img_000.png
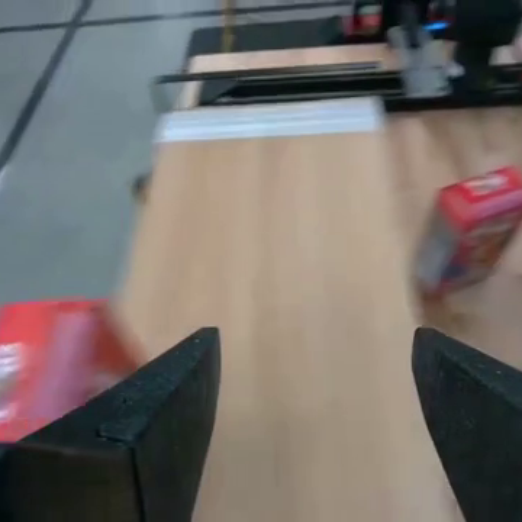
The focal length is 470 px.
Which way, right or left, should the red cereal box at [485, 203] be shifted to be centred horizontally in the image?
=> left
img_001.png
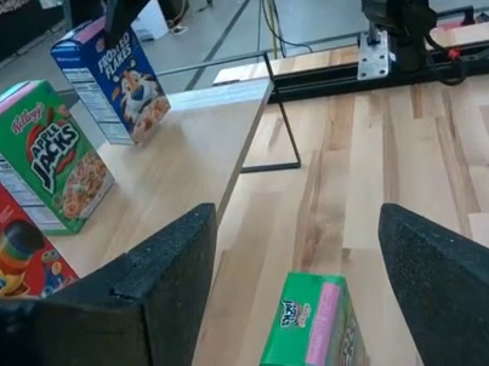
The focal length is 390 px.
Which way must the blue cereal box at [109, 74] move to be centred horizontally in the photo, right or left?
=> right
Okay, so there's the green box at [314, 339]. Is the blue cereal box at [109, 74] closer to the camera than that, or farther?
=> farther
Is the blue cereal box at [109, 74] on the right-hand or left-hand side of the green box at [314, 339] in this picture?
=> left
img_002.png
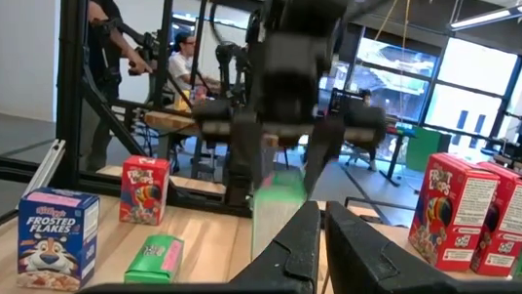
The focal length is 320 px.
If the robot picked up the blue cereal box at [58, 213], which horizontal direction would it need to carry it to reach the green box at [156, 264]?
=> right
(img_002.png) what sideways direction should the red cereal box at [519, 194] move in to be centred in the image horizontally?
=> left
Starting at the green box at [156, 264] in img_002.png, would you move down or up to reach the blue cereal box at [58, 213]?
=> up
